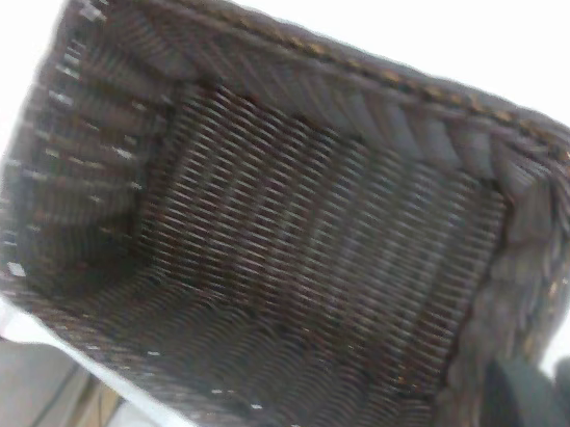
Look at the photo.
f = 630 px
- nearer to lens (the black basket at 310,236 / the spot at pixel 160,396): The spot at pixel 160,396.
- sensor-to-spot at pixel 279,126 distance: 448 millimetres.
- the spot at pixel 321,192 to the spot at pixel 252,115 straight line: 75 millimetres.
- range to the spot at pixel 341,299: 433 millimetres.
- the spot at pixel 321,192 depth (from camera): 439 millimetres.
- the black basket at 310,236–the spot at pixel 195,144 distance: 110 millimetres.
